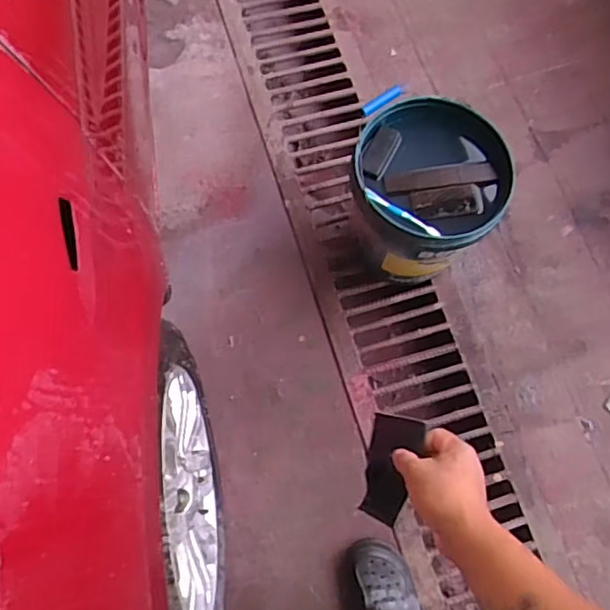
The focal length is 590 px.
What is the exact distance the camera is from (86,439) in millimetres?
528

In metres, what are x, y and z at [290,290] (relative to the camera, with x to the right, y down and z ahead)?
(-0.036, -0.036, 1.414)

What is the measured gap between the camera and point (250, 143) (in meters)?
1.55

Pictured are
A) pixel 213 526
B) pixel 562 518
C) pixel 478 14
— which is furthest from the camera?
pixel 478 14

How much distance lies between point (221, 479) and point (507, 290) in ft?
2.70

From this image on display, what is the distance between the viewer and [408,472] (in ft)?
1.90

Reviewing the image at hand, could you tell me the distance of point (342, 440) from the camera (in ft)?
4.21

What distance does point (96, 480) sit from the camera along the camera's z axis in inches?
20.88

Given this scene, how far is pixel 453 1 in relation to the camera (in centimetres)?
188.6

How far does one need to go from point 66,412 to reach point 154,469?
6.47 inches

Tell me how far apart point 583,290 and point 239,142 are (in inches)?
38.24

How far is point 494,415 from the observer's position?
134.7cm

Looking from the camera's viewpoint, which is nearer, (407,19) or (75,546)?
(75,546)

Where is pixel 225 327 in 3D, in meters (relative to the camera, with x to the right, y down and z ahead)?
(-0.188, 0.052, 1.391)

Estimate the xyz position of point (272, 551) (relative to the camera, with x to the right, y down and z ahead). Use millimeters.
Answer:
(-67, 510, 1222)

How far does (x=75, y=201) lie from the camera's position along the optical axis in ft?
1.94

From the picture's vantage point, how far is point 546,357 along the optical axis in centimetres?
141.2

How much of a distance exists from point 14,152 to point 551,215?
1418mm

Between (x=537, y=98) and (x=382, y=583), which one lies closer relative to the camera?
(x=382, y=583)

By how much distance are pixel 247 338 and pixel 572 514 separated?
81.9cm

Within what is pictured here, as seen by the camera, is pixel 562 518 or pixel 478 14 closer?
pixel 562 518

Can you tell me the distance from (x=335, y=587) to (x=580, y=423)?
0.67 metres

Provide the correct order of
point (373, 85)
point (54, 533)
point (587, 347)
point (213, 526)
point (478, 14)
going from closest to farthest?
point (54, 533) → point (213, 526) → point (587, 347) → point (373, 85) → point (478, 14)
